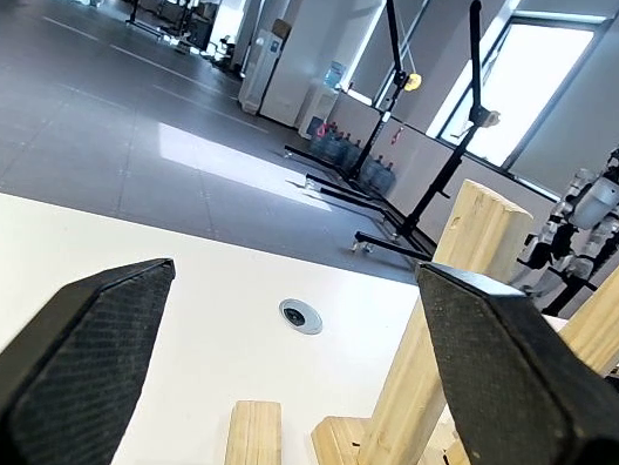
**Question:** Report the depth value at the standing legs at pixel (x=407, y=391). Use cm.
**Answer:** 21.3 centimeters.

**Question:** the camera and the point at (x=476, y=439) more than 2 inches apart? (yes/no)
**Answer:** Yes.

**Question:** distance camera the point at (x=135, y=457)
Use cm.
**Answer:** 22.3 centimeters.

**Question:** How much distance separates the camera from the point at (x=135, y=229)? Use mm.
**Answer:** 430 millimeters.

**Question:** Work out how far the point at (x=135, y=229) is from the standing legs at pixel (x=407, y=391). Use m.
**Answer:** 0.360 meters.

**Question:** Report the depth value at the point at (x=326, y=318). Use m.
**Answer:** 0.451 meters.

